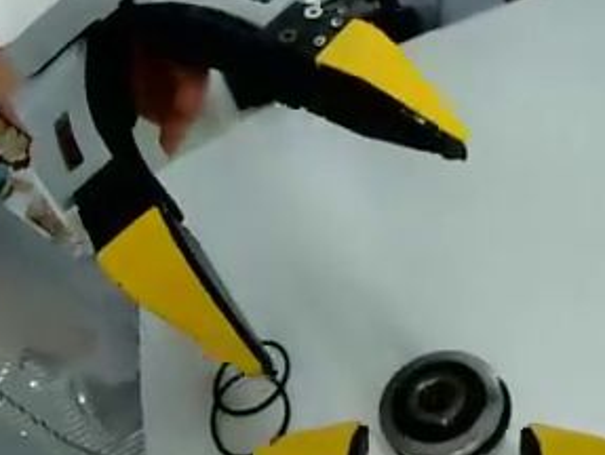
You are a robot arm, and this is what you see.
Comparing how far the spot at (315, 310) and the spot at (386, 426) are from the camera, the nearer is the spot at (386, 426).
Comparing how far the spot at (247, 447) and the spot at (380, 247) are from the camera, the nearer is the spot at (247, 447).
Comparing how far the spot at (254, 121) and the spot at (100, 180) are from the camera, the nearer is the spot at (100, 180).
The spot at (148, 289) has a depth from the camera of 10.3 centimeters.
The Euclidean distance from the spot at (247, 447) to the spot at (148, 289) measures 10.5 centimeters.
